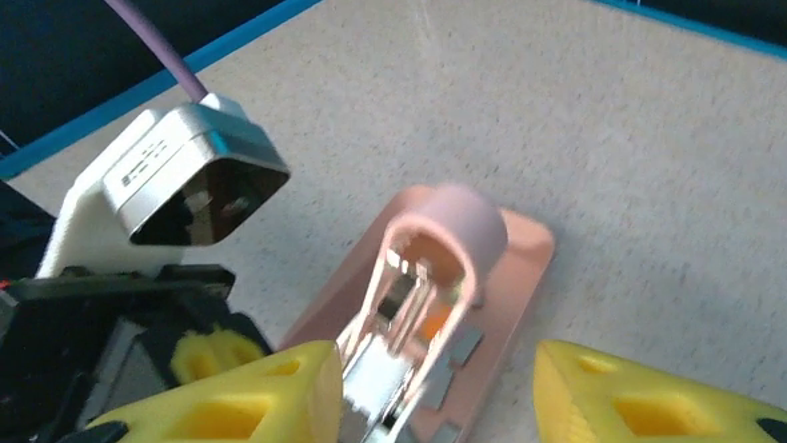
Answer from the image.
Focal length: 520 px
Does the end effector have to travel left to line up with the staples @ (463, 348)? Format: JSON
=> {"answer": false}
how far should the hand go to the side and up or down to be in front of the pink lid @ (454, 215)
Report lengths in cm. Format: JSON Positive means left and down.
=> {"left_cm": -0.4, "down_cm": -1.8}
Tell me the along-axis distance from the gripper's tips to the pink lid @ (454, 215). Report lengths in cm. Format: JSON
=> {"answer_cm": 2.3}
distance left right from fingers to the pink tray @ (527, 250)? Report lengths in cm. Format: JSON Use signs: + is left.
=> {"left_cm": -7.0}
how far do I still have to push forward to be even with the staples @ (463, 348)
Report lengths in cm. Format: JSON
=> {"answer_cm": 19.2}
